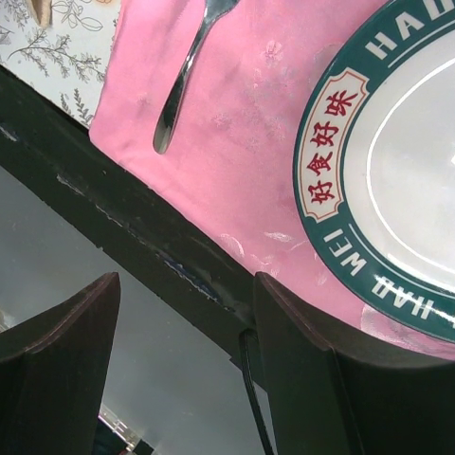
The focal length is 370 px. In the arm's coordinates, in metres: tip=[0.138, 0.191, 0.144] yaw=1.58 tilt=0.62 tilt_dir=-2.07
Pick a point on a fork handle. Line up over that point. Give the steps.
Fork handle: pixel (181, 85)
Spot straight below the gripper: (292, 168)
Offset right in the image ≈ -0.081 m
Offset up in the image ≈ 0.043 m
Image right, in the arm's axes = (cos(yaw), sin(yaw)) = (cos(1.58), sin(1.58)) = (-0.009, 1.000)
Image up, in the arm's axes = (-sin(yaw), cos(yaw)) = (-1.000, -0.009)
Move = offset right · image right + offset up · image up = -0.081 · (-0.009, 1.000) + 0.043 · (-1.000, -0.009) = (-0.042, -0.081) m
New position = tip + move = (0.138, 0.191) + (-0.042, -0.081) = (0.096, 0.110) m
Distance to move = √((-0.042)² + (-0.081)²) = 0.091 m
Lined up before the move (within 0.02 m)? 0.091 ≥ 0.02, so no
